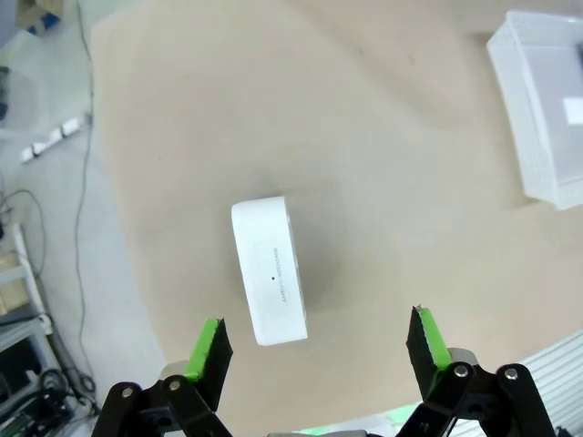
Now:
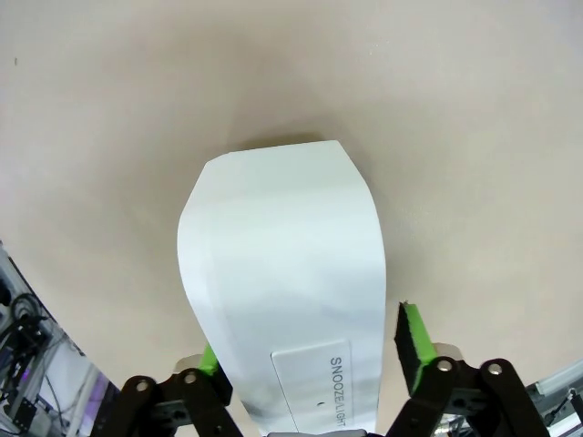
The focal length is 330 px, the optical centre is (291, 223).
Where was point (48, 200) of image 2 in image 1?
[163, 220]
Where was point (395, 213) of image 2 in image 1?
[317, 228]
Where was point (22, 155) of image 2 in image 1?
[154, 198]
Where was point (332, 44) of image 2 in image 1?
[284, 160]
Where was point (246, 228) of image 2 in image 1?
[249, 202]
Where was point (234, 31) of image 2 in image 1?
[250, 156]
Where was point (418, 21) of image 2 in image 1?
[316, 147]
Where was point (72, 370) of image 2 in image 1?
out of view
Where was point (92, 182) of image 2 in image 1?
[189, 213]
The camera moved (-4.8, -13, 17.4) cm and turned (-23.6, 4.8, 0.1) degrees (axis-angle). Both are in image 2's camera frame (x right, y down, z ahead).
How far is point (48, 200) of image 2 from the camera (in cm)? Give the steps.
Match in image 1: (163, 220)
Lens distortion: too large to triangulate
Depth by eye ≈ 13.6 cm
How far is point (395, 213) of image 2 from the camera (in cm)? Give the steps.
Match in image 1: (317, 228)
Lens distortion: small
With the camera's turn undone = (317, 228) rotated by (23.6, -4.8, -0.1) degrees = (290, 85)
Disparity in y = 85 − 213 = -128 px
Pixels from centre = 85 − 223 = -138 px
Depth = (focal length × move down − pixels from centre × move ahead) / disparity = (330 × (-13) − (-138) × 17.4) / (-128) = (-4290 − (-2401.2)) / (-128) = -1888.8 / (-128) = 14.8 cm
